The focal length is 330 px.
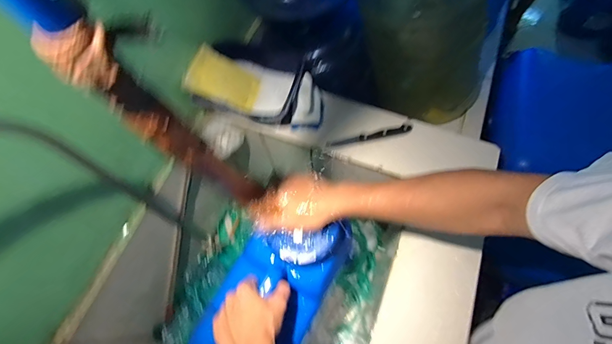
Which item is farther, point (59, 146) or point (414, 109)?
point (414, 109)

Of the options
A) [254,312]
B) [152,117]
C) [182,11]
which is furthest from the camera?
[182,11]

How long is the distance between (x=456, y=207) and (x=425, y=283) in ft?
0.742

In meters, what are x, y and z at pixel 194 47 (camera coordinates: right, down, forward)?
(-0.221, -0.248, 0.658)

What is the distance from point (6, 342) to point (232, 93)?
51.1cm

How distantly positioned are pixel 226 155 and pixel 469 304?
544mm

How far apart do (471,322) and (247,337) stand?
368 millimetres

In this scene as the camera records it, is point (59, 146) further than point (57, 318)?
No

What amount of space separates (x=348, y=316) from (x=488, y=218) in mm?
595

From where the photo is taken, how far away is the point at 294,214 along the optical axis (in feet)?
1.597

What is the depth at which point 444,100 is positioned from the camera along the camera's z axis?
85.2 centimetres

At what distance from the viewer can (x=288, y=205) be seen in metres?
0.486

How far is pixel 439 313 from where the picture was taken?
549mm

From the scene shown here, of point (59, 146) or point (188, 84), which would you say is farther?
point (188, 84)

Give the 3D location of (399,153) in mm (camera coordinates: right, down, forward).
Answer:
(189, -38, 652)

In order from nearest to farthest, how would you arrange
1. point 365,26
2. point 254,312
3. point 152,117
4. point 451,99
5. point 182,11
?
1. point 152,117
2. point 254,312
3. point 182,11
4. point 365,26
5. point 451,99

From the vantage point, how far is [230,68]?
2.212 ft

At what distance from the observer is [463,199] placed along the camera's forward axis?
393 millimetres

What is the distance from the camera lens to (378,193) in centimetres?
44.7

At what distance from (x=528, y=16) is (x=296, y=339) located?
7.249ft

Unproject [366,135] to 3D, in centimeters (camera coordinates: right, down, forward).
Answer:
(12.6, -7.6, 66.9)

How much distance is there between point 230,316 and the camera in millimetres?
469

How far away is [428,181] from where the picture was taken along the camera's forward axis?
418mm
